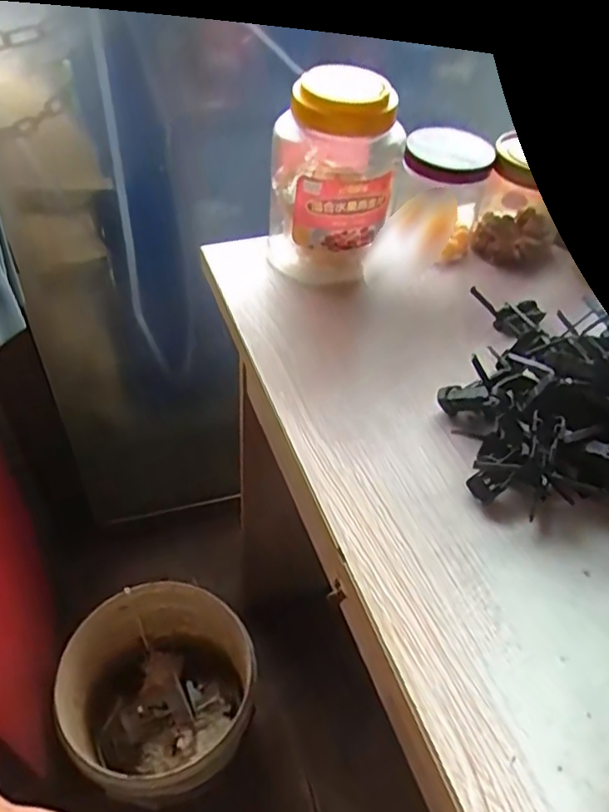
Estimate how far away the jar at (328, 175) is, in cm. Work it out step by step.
Edges: (341, 64), (332, 284)
Real size ~ 20.1 cm
Size in pixels = sqrt((341 - 332)**2 + (284 - 64)**2) = 220 px
Focal length ~ 620 px
Depth = focal length * real size / size in pixels = 620 * 20.1 / 220 = 56.6 cm
